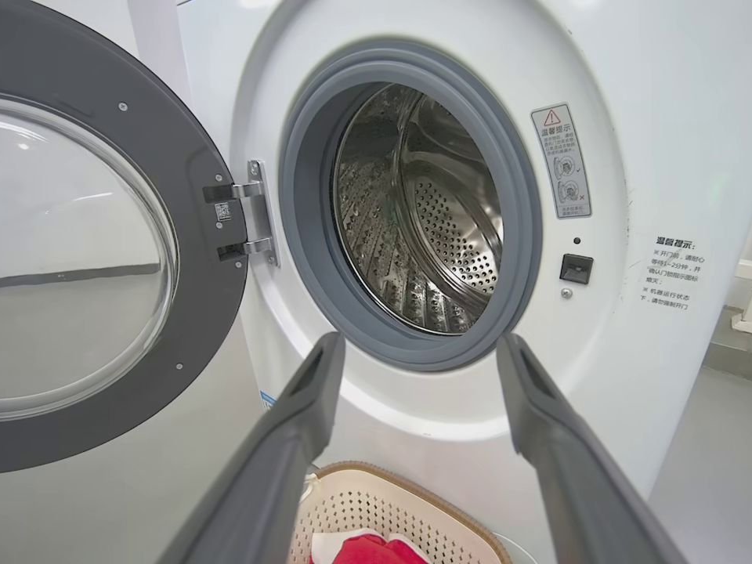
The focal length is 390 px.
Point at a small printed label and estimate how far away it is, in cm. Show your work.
Location: (553, 120)
Edge pixels: (549, 107), (577, 216)
Span in the image = sqrt((577 - 549)^2 + (216 - 107)^2) = 113 px
Real span: about 8.0 cm
Depth = focal length * real span / span in the image = 390 * 8.0 / 113 = 27.6 cm
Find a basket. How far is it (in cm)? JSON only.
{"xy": [358, 498], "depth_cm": 54.8}
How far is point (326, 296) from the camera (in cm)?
51.1
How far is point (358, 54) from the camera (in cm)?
34.5
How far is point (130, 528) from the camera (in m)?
0.61
